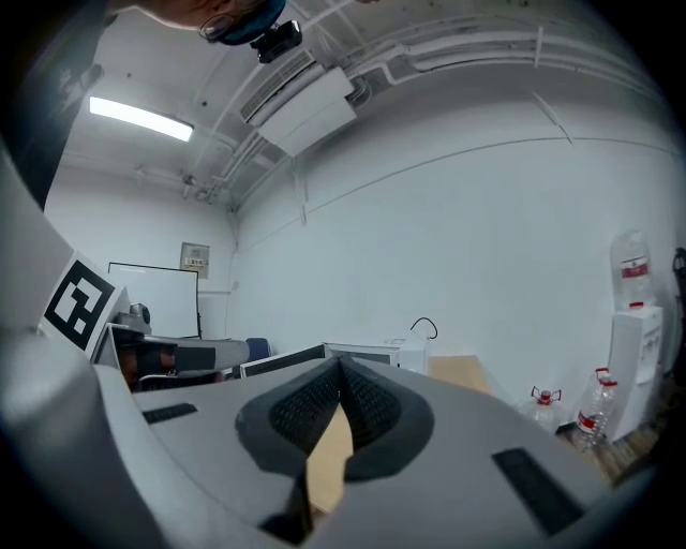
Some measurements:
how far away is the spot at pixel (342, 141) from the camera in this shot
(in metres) About 1.432 m.
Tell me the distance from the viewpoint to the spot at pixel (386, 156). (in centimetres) The spot at pixel (386, 156) sits about 115.7 cm away.
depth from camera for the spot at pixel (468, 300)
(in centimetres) 80.6 cm, roughly.
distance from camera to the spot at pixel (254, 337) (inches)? 76.4 in from the camera.
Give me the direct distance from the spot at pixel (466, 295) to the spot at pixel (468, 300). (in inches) Somewhere around 1.4 in.
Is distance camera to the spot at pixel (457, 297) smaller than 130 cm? yes
